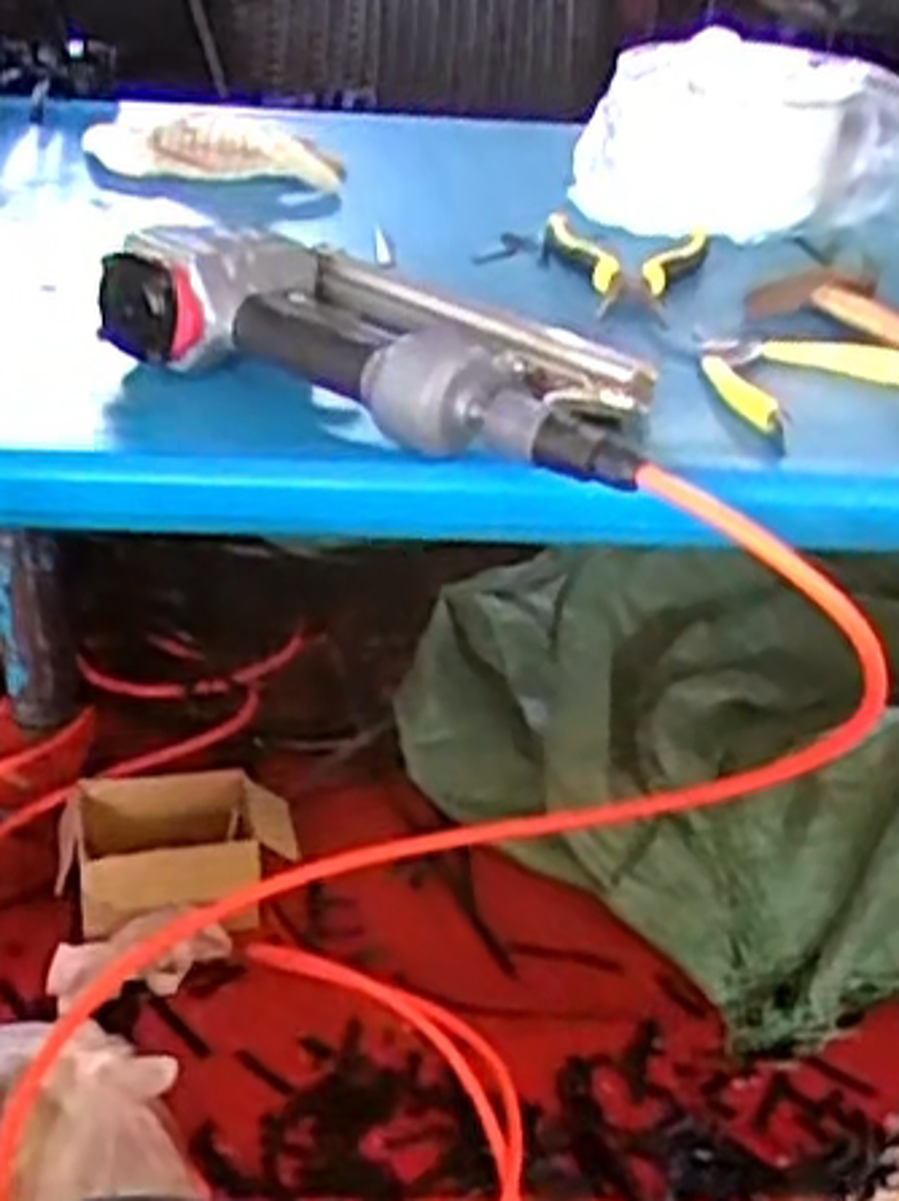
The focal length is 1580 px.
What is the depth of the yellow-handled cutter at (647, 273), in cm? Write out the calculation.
Opposite edges: (544, 228), (707, 255)
Real span parallel to the image plane ~ 9.7 cm
Span in the image = sqrt((707 - 544)**2 + (255 - 228)**2) = 165 px
Distance from the camera = focal length * real span / span in the image = 1580 * 9.7 / 165 = 92.9 cm
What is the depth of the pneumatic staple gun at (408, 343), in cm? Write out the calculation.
Opposite edges: (99, 275), (643, 456)
Real span parallel to the image plane ~ 28.6 cm
Span in the image = sqrt((643 - 99)**2 + (456 - 275)**2) = 573 px
Distance from the camera = focal length * real span / span in the image = 1580 * 28.6 / 573 = 78.9 cm
